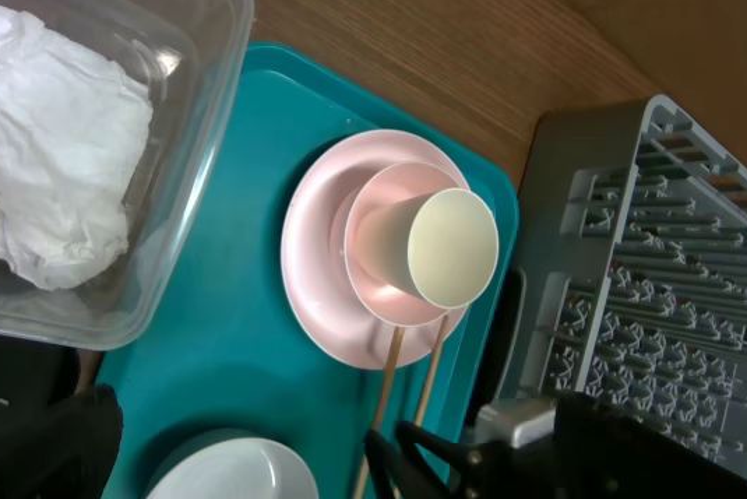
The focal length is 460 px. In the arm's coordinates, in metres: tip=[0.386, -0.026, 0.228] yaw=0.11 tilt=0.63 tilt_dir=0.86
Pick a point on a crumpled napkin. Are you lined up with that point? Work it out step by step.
Crumpled napkin: pixel (17, 136)
Where the gripper would land if lowered vertically: (171, 285)
Offset right in the picture ~ -0.079 m
Offset up in the picture ~ 0.083 m
Picture right, in the arm's axes = (cos(yaw), sin(yaw)) = (cos(0.11), sin(0.11)) = (0.994, 0.110)
Picture up, in the arm's axes = (-sin(yaw), cos(yaw)) = (-0.110, 0.994)
Move = offset right * picture right + offset up * picture up = -0.079 * (0.994, 0.110) + 0.083 * (-0.110, 0.994) = (-0.088, 0.074) m
Target = tip + move = (0.386, -0.026) + (-0.088, 0.074) = (0.298, 0.048) m
Length of the move = sqrt((-0.088)**2 + 0.074**2) = 0.115 m
Lined up (within 0.02 m)? 0.115 >= 0.02, so no
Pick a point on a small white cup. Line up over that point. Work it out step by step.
Small white cup: pixel (453, 248)
Where the gripper would land if lowered vertically: (171, 285)
Offset right in the picture ~ 0.156 m
Offset up in the picture ~ 0.027 m
Picture right, in the arm's axes = (cos(yaw), sin(yaw)) = (cos(0.11), sin(0.11)) = (0.994, 0.110)
Picture up, in the arm's axes = (-sin(yaw), cos(yaw)) = (-0.110, 0.994)
Move = offset right * picture right + offset up * picture up = 0.156 * (0.994, 0.110) + 0.027 * (-0.110, 0.994) = (0.152, 0.044) m
Target = tip + move = (0.386, -0.026) + (0.152, 0.044) = (0.538, 0.018) m
Length of the move = sqrt(0.152**2 + 0.044**2) = 0.158 m
Lined up to begin with (within 0.02 m)? 0.158 >= 0.02, so no
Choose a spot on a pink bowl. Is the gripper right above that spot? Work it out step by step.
Pink bowl: pixel (377, 298)
Where the gripper would land if lowered vertically: (171, 285)
Offset right in the picture ~ 0.134 m
Offset up in the picture ~ -0.011 m
Picture right, in the arm's axes = (cos(yaw), sin(yaw)) = (cos(0.11), sin(0.11)) = (0.994, 0.110)
Picture up, in the arm's axes = (-sin(yaw), cos(yaw)) = (-0.110, 0.994)
Move = offset right * picture right + offset up * picture up = 0.134 * (0.994, 0.110) + (-0.011) * (-0.110, 0.994) = (0.134, 0.004) m
Target = tip + move = (0.386, -0.026) + (0.134, 0.004) = (0.520, -0.022) m
Length of the move = sqrt(0.134**2 + 0.004**2) = 0.134 m
Lined up (within 0.02 m)? 0.134 >= 0.02, so no
